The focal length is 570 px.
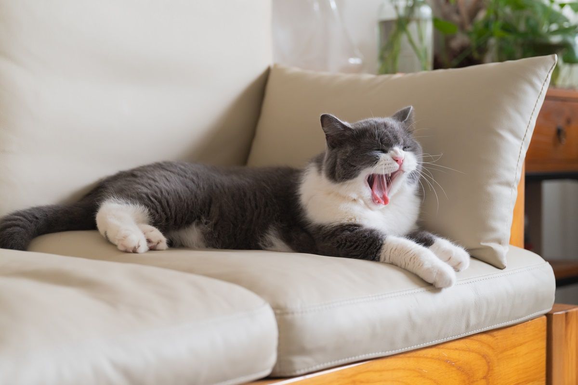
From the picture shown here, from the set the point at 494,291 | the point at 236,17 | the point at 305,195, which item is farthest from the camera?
the point at 236,17

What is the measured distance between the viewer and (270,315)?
927mm

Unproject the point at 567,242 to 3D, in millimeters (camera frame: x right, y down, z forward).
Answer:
(1554, 279, 3211)

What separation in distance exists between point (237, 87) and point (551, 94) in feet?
4.08

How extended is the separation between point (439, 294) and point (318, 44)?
162 cm

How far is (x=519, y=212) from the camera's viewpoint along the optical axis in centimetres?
159

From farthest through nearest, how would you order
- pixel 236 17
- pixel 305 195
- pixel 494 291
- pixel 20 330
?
pixel 236 17 → pixel 305 195 → pixel 494 291 → pixel 20 330

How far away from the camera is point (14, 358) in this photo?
0.71m

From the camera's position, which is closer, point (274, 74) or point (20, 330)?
point (20, 330)

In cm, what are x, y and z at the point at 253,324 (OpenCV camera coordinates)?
(-6, 21, 90)

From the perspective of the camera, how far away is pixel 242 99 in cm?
191

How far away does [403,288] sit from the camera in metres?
1.10

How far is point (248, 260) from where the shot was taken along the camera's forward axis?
1149mm

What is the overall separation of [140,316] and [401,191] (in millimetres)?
785

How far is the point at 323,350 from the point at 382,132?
0.59m

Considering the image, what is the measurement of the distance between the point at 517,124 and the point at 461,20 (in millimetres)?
1620

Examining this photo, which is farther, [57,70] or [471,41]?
[471,41]

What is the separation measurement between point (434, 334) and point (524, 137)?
1.90 ft

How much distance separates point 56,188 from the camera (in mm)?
1567

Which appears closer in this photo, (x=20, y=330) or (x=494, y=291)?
(x=20, y=330)

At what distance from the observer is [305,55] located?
251 centimetres

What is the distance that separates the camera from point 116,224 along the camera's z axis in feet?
4.47

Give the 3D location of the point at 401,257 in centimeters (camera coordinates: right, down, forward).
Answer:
(23, 14, 119)
